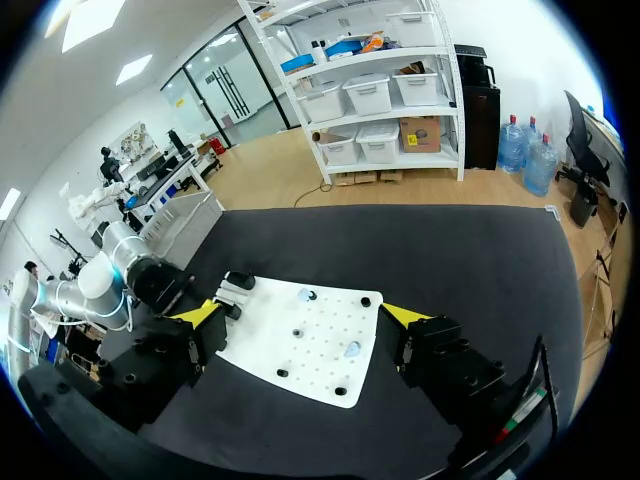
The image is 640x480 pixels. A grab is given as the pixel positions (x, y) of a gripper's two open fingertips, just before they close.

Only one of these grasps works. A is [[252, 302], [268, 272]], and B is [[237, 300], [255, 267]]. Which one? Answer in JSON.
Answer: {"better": "B", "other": "slips"}

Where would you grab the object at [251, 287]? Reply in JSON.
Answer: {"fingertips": [[234, 300], [252, 265]]}

